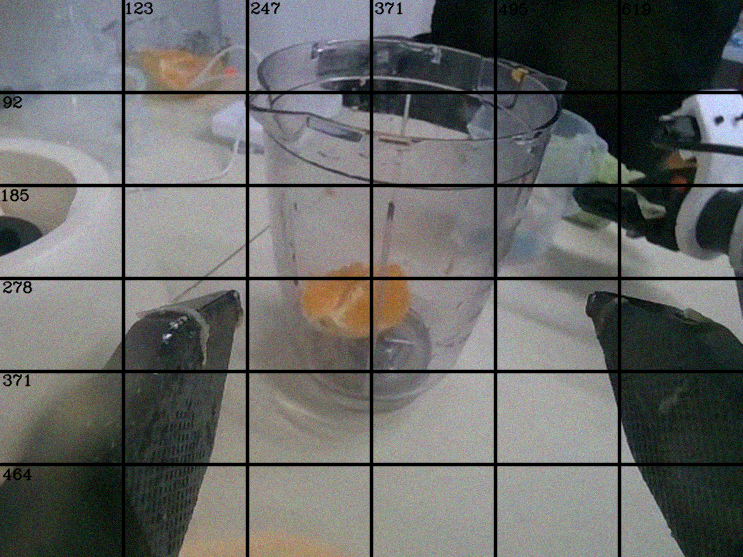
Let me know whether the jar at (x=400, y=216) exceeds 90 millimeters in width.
Yes

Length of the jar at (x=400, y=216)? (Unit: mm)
183 millimeters

